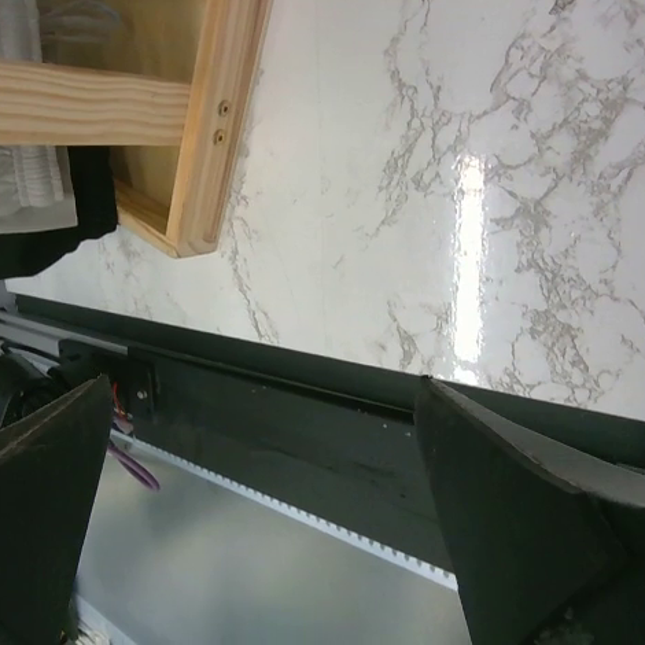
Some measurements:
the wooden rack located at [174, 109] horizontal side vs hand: left
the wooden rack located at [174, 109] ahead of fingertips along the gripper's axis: 30.1 centimeters
